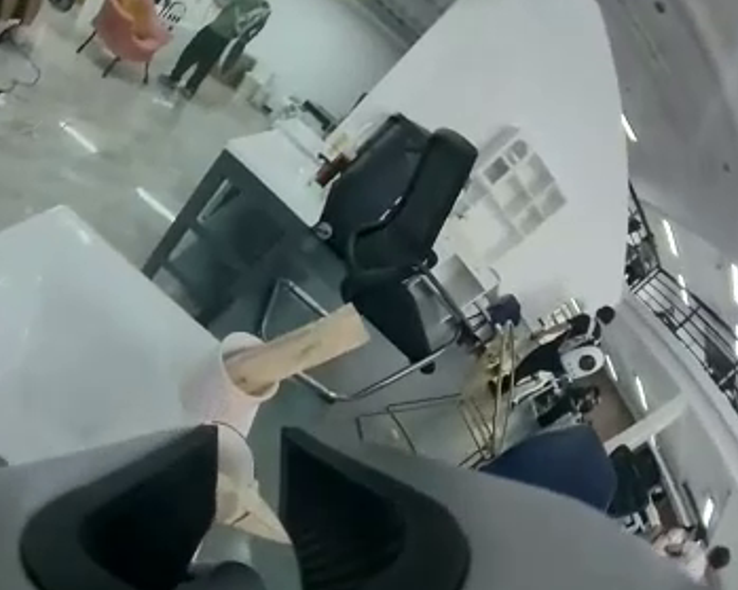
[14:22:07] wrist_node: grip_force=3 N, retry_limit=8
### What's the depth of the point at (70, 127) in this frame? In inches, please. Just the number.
45.7

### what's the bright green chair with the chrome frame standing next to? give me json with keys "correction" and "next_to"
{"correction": "the chair with the chrome frame is black, not bright green", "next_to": "a desk with a white top"}

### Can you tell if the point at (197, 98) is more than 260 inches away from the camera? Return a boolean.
false

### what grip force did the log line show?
the log shows a grip force of 3 n.

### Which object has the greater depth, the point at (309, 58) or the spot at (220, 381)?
point at (309, 58)

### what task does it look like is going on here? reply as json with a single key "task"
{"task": "possibly picking up or placing a wooden piece at the pale round container by the table edge"}

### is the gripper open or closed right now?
it's open, with a clear gap between the two black fingers.

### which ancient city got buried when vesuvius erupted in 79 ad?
pompeii

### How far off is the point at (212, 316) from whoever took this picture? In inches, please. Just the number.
45.3

